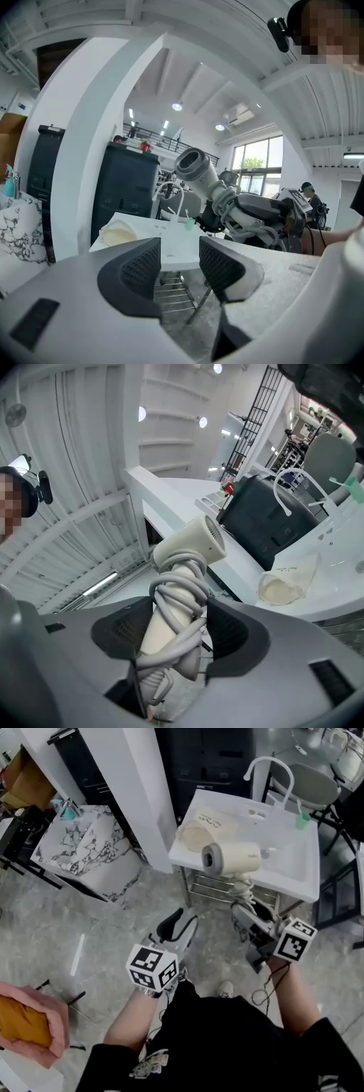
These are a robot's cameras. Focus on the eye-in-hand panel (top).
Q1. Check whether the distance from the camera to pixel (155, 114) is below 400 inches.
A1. yes

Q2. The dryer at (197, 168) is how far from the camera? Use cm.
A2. The camera is 19.5 centimetres from the dryer at (197, 168).

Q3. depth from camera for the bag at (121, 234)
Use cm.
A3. The camera is 46.4 centimetres from the bag at (121, 234).

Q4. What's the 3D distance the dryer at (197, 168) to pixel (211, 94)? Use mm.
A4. Around 6242 millimetres.

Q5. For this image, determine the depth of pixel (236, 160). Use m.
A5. Looks like 6.751 metres.

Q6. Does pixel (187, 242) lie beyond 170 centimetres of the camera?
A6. no

